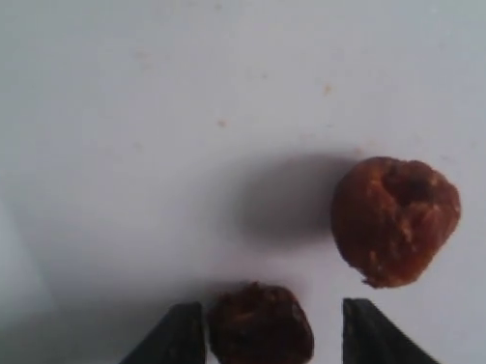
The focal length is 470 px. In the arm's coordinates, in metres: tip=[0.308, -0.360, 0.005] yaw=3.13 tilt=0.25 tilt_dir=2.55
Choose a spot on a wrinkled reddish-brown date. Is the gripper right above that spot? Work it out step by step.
Wrinkled reddish-brown date: pixel (395, 207)
Where the gripper would land: (272, 336)
Error right in the image ≈ 0.023 m
Error up in the image ≈ 0.039 m
Image right, in the arm's axes = (cos(yaw), sin(yaw)) = (cos(3.13), sin(3.13)) = (-1.000, 0.012)
Image up, in the arm's axes = (-sin(yaw), cos(yaw)) = (-0.012, -1.000)
Move = error right · image right + error up · image up = 0.023 · (-1.000, 0.012) + 0.039 · (-0.012, -1.000) = (-0.023, -0.039) m
Target = tip + move = (0.308, -0.360) + (-0.023, -0.039) = (0.285, -0.399) m
Length of the move = √((-0.023)² + (-0.039)²) = 0.045 m
Lined up (within 0.02 m)? 0.045 ≥ 0.02, so no
